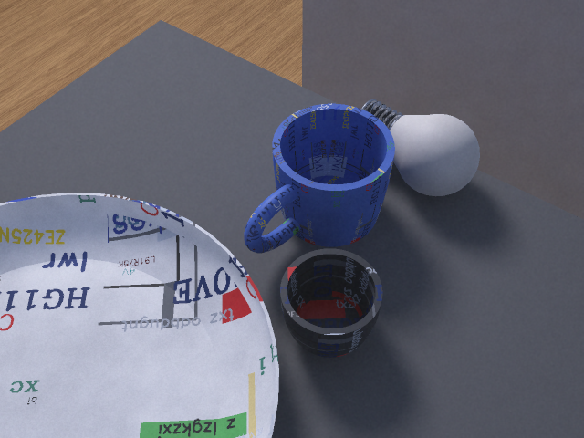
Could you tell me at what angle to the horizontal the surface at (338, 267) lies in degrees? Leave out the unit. 86
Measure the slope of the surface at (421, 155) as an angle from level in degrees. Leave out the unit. 53
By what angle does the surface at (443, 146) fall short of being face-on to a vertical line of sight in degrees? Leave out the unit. 33
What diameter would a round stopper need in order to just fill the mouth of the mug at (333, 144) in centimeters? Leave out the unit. 6
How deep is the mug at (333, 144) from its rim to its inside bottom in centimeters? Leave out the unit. 6
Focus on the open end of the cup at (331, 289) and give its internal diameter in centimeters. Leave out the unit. 5
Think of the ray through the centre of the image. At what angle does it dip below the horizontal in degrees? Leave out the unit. 51
